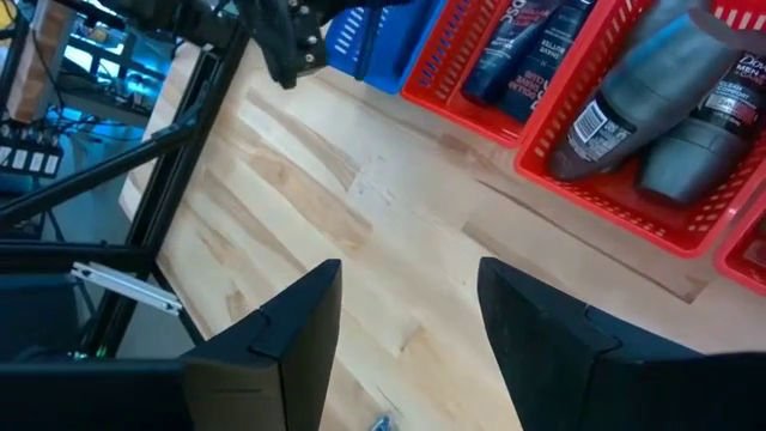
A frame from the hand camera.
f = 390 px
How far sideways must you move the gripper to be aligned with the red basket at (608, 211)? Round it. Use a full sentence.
Compared with the fingertips, the red basket at (608, 211) sits off to the side by 12 cm right.

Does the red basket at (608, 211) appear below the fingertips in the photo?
No.

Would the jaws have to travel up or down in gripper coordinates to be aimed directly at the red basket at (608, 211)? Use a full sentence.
In the gripper's frame, the vertical direction toward the red basket at (608, 211) is down.

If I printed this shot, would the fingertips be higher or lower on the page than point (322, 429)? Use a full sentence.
In the shot, the fingertips appear higher than point (322, 429).

